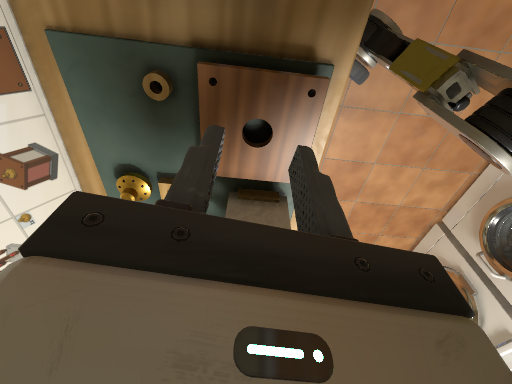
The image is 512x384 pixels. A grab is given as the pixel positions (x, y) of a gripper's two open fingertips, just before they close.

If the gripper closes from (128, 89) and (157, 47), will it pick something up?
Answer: No

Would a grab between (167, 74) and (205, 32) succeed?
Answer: No

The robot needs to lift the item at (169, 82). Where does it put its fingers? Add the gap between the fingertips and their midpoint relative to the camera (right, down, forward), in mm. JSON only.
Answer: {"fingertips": [[142, 63], [175, 102]], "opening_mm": 54, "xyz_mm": [-122, -137, 298]}

